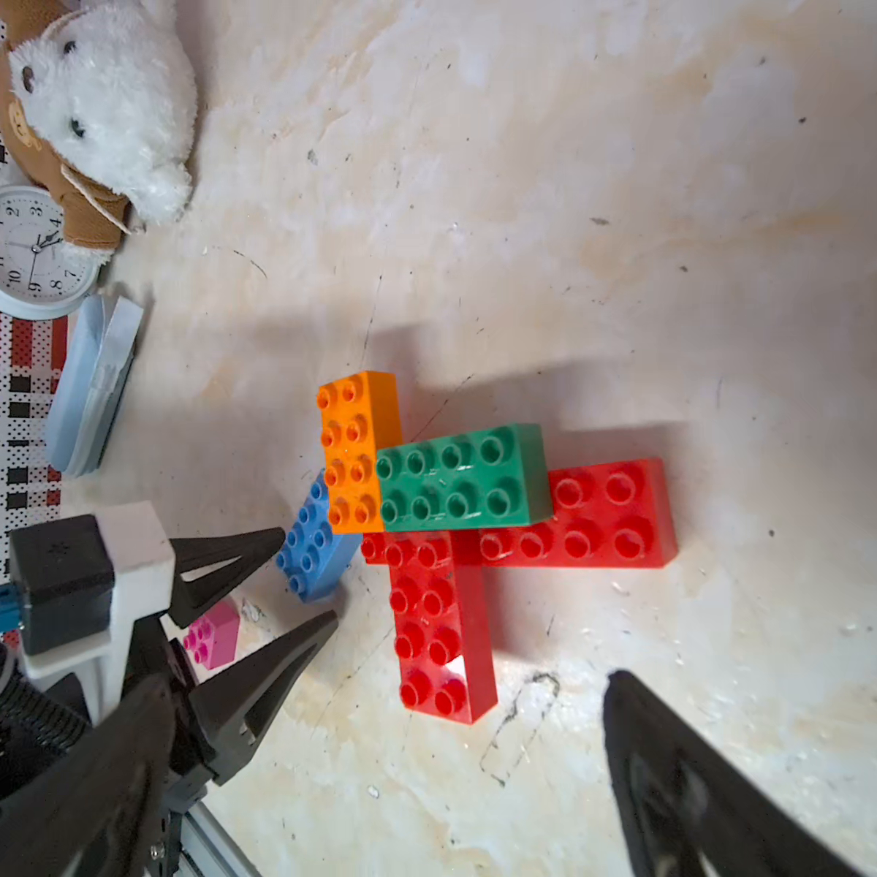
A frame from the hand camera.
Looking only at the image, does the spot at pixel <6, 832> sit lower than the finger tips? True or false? True
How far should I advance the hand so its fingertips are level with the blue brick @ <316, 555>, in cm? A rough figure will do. 14
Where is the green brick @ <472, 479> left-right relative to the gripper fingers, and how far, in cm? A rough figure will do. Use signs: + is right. 3
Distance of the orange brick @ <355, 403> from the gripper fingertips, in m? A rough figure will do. 0.13
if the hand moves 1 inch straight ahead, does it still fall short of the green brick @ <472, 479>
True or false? True
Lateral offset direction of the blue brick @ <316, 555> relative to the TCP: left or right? left
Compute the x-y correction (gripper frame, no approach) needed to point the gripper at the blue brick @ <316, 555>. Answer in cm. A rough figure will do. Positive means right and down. [-3, 8]
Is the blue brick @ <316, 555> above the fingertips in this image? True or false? True
